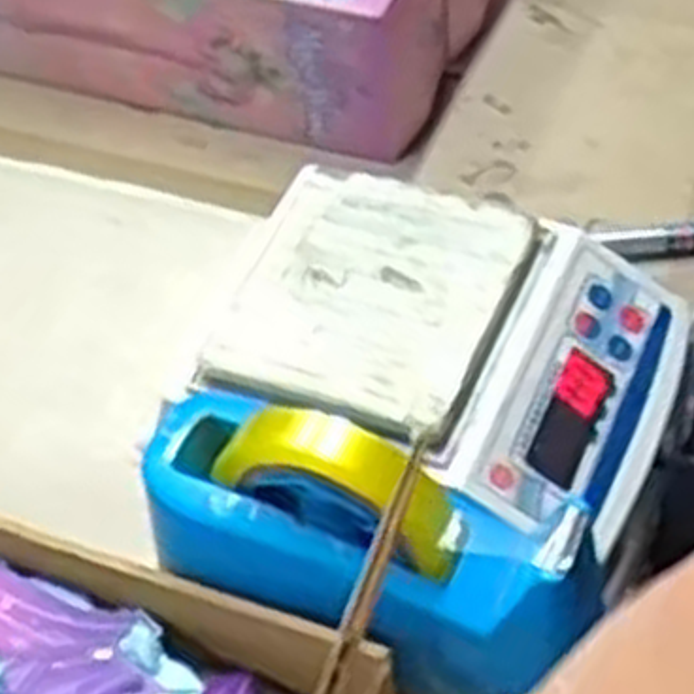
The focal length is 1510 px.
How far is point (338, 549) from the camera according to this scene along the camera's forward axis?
0.626 m

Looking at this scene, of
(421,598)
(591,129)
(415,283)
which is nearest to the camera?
(421,598)

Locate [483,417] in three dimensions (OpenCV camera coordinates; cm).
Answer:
(6.3, 3.3, 70.0)

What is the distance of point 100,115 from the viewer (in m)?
0.943

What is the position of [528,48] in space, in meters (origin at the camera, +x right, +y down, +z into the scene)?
(0.116, -0.191, 0.957)

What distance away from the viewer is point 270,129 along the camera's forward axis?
35.63 inches

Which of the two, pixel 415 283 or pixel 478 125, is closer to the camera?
pixel 415 283

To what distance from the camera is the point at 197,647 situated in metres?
0.678

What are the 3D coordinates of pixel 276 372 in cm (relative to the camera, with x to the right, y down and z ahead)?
(-3.3, 1.2, 70.2)

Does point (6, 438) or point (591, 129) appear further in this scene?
point (591, 129)

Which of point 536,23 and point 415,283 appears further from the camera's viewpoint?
point 536,23

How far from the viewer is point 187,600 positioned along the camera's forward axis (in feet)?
2.154

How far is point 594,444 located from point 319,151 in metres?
0.276

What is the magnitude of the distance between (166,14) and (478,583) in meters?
0.418

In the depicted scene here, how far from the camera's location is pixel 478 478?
686mm

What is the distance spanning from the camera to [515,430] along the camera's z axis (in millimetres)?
702

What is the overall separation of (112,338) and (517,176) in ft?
0.832

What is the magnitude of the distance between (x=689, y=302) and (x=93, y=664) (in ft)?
1.199

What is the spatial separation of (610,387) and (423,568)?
0.166 metres

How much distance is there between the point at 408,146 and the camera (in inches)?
34.89

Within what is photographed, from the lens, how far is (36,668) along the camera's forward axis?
66.4cm

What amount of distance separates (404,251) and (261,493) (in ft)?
0.552

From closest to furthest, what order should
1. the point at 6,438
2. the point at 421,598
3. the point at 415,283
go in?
the point at 421,598 < the point at 415,283 < the point at 6,438
